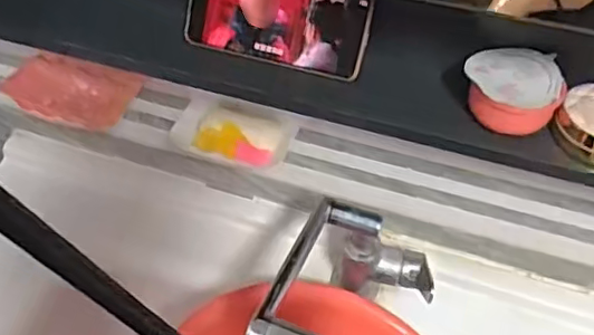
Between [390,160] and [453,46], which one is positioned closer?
[453,46]

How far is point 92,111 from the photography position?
77.9 centimetres

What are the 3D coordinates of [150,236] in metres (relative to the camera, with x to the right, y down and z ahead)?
(-0.181, 0.085, 0.806)

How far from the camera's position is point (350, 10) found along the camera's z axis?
1.876ft

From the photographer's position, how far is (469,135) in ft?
1.989

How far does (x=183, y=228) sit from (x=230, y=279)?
0.090 m

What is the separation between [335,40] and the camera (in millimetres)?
577

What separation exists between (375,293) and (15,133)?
55.5 cm

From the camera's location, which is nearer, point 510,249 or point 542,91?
point 542,91

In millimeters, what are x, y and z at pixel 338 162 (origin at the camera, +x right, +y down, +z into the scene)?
(46, -5, 724)

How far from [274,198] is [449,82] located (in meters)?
0.303

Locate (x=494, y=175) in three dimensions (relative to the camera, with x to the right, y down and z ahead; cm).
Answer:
(21.2, 0.9, 71.2)

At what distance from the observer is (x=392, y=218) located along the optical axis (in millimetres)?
774

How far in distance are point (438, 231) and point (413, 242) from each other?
0.034 metres

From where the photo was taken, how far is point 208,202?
83.9 cm

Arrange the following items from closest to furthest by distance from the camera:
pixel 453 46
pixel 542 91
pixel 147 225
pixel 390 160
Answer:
pixel 542 91
pixel 453 46
pixel 390 160
pixel 147 225

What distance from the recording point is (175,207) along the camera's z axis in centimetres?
83.3

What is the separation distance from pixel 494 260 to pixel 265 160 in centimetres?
30.0

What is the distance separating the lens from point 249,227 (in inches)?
32.33

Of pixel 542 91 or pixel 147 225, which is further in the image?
pixel 147 225

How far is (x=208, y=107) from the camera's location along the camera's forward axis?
74.3 cm

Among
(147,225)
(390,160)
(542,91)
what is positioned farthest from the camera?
(147,225)

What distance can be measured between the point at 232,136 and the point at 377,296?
0.268 meters
